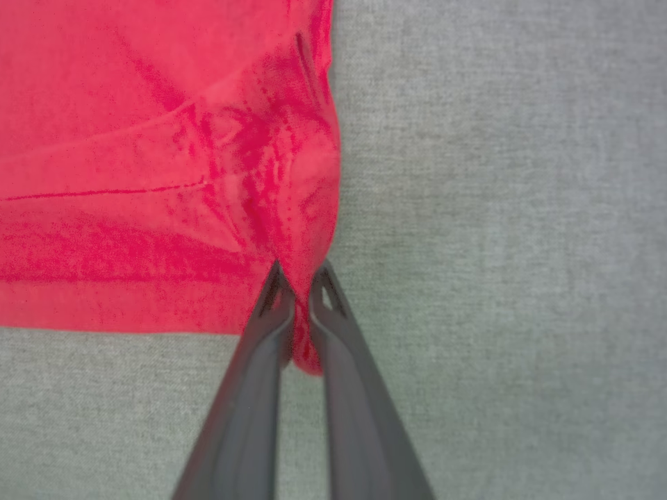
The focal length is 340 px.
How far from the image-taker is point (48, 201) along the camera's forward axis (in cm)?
10.7

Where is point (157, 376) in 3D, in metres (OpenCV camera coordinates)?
(-0.066, 0.047, 0.120)

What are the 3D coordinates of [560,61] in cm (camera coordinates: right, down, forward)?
(8.0, -6.7, 12.5)

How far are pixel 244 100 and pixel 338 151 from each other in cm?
3.5

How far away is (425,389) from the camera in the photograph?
12.6 cm

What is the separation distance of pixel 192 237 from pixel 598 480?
0.178 metres

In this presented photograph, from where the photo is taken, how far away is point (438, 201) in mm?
122

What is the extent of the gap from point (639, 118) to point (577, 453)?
0.409 feet

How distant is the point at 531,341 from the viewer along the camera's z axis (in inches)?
5.00

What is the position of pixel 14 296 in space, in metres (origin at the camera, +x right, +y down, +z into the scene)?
(-0.120, 0.018, 0.113)

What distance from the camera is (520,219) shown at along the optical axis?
124 mm

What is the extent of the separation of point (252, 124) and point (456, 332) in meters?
0.102

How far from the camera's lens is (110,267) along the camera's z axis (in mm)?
114

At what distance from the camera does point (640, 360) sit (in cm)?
13.0

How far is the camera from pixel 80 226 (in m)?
0.110

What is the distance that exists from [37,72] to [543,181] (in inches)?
7.27

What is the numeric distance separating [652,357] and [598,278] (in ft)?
0.122

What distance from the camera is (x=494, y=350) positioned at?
4.98 inches
